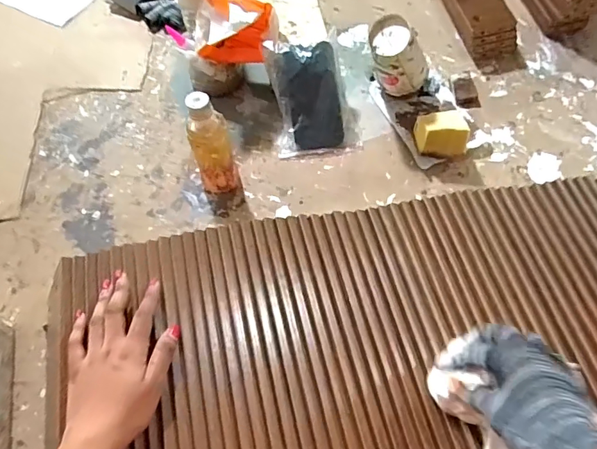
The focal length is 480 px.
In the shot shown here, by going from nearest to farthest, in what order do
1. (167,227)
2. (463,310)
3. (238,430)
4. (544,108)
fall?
(238,430) < (463,310) < (167,227) < (544,108)

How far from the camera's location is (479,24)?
81.3 centimetres

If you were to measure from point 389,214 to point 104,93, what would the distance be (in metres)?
0.559

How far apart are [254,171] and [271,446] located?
1.389ft

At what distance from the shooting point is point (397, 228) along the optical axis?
57.4cm

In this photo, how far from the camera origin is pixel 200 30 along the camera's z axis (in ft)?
2.603

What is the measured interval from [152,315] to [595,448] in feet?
1.372

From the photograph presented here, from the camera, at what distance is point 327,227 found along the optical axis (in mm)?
578

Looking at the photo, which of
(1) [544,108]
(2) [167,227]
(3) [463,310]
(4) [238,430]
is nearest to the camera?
(4) [238,430]

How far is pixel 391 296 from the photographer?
1.734 ft

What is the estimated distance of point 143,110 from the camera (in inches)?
32.39

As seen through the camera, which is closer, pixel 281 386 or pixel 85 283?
pixel 281 386

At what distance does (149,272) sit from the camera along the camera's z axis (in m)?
0.554

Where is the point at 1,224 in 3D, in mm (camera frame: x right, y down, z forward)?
(-433, 0, 714)

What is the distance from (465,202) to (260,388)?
333mm

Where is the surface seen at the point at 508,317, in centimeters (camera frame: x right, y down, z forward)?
(23.0, 10.2, 50.9)

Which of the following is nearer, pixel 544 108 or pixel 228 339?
pixel 228 339

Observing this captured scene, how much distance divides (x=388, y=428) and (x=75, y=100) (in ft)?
2.392

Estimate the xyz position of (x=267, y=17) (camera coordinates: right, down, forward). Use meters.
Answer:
(-0.049, -0.323, 0.751)

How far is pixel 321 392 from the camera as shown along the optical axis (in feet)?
1.572

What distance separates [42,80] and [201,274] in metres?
0.542

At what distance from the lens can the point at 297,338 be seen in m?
0.512
